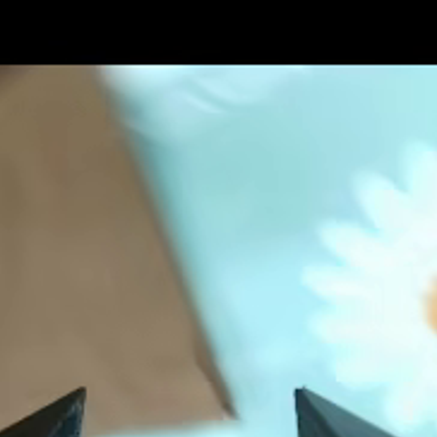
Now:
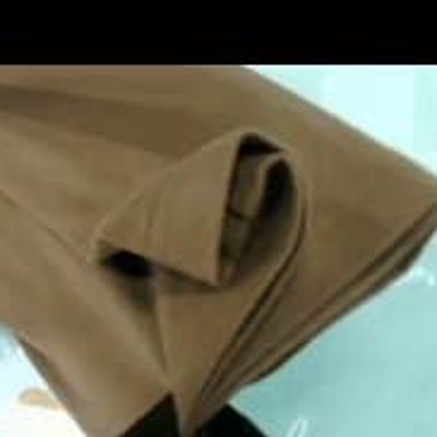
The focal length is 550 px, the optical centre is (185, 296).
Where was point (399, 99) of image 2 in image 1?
out of view
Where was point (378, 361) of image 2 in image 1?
[226, 229]
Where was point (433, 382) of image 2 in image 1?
[291, 227]
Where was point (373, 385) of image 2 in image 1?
[236, 261]
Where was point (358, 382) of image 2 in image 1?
[222, 265]
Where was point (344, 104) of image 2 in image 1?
out of view
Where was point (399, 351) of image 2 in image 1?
[240, 206]
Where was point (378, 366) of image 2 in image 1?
[229, 235]
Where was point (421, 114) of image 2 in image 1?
out of view
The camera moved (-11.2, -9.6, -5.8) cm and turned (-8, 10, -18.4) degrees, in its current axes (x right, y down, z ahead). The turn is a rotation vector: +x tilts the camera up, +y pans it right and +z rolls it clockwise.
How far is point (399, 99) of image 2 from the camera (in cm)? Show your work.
In image 1: out of view, so can't triangulate
Depth by eye ≈ 24.5 cm
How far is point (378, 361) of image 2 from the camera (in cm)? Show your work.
In image 1: (226, 229)
Lens distortion: small
Without the rotation = (226, 229) rotated by (8, -10, 18.4) degrees = (163, 152)
Disparity in x = 163 - 378 = -215 px
Pixels from centre = 163 - 185 = -22 px
Depth = (focal length × move right - pixels from centre × move ahead) / disparity = (550 × (-11.2) - (-22) × (-5.8)) / (-215) = (-6160 - 127.6) / (-215) = -6287.6 / (-215) = 29.2 cm
